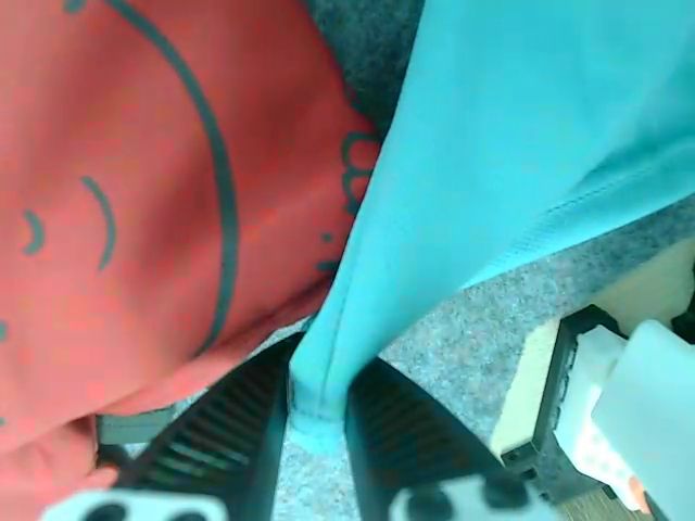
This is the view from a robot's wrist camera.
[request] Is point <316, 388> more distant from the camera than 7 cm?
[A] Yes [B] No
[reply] A
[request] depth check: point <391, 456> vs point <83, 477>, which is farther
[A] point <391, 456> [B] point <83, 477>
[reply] B
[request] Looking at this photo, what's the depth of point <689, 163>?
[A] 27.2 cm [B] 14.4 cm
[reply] B
